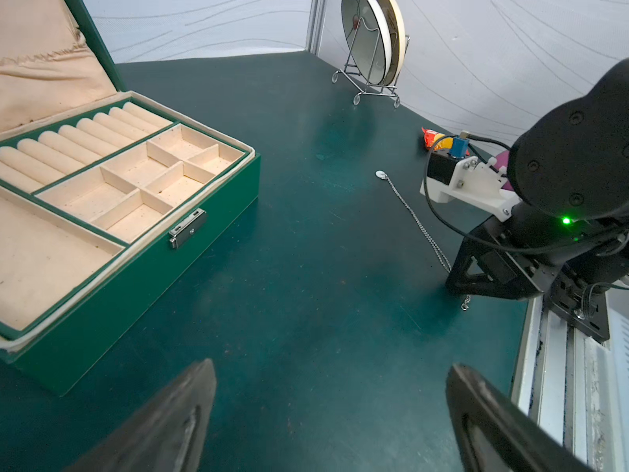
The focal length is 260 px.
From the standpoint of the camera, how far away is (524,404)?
0.225 meters

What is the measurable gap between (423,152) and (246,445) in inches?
19.55

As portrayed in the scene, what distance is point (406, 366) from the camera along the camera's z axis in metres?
0.228

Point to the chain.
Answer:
(416, 216)

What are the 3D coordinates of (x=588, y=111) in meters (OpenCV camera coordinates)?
(0.150, -0.063, 0.133)

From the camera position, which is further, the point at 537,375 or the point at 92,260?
the point at 537,375

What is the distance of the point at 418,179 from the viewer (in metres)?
0.430

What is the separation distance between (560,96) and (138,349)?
2.520 feet

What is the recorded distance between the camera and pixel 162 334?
0.207 metres

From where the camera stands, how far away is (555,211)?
150mm

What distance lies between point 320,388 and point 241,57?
25.99 inches

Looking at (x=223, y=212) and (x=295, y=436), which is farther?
(x=223, y=212)

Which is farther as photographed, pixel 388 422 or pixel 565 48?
pixel 565 48

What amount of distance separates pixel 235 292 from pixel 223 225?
7.1 cm

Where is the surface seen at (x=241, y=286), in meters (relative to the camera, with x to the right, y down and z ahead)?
(-0.065, 0.042, 0.244)

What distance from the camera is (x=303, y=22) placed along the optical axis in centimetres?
76.5

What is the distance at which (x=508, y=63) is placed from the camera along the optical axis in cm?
53.1

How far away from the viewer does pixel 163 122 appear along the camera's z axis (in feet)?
0.936
